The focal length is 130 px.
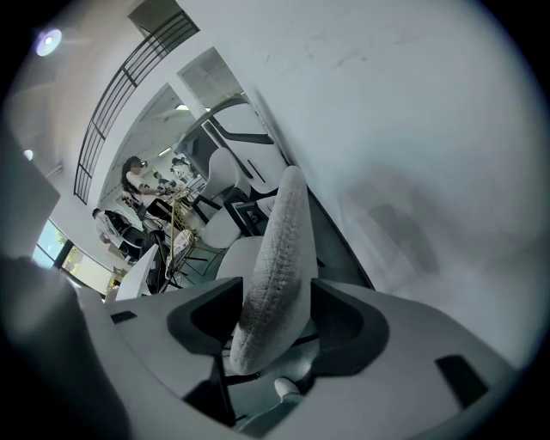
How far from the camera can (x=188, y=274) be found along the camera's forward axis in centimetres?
139.0

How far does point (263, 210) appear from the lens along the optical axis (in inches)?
17.98

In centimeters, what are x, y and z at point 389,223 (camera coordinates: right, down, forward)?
(26.8, 1.6, 24.9)

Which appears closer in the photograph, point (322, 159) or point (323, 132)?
point (323, 132)

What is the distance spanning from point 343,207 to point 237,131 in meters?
0.88

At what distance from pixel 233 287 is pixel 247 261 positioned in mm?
500

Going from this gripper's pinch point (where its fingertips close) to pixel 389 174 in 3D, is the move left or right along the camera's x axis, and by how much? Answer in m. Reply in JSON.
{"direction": "right", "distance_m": 0.212}

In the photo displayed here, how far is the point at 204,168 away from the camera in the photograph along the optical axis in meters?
0.94

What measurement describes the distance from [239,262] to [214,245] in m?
0.27

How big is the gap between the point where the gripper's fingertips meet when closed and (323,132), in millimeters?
421

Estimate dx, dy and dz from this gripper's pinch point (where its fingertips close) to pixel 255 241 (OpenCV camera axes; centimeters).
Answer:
(-9.1, 6.5, 50.3)

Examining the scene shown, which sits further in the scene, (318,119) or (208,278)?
(208,278)

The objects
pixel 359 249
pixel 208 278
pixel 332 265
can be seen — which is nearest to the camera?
pixel 359 249

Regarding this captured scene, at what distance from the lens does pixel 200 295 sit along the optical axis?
6.0 cm

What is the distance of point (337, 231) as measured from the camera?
2.877 ft

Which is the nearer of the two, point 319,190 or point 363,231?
point 363,231

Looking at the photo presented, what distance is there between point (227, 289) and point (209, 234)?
35.03 inches

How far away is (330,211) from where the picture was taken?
32.92 inches

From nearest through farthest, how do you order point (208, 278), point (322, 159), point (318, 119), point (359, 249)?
point (318, 119) < point (322, 159) < point (359, 249) < point (208, 278)

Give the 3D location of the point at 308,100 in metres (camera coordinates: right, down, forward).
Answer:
(0.092, -0.338, 0.296)

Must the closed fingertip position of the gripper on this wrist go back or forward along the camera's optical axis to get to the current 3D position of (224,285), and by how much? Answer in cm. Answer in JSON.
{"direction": "back", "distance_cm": 3.1}

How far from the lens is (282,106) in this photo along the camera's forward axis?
1.760ft

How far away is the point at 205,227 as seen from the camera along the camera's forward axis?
935mm

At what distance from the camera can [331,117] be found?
0.26 metres

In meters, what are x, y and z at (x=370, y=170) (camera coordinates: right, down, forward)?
(0.205, -0.099, 0.237)

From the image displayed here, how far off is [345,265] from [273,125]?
51.04 inches

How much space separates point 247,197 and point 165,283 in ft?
3.35
